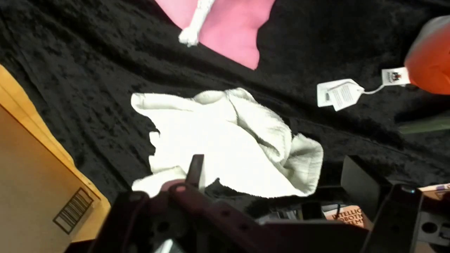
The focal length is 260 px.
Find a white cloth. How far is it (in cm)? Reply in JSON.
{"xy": [218, 140], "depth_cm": 33.2}
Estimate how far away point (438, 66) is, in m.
0.240
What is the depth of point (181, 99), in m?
0.332
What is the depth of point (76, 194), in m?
0.469
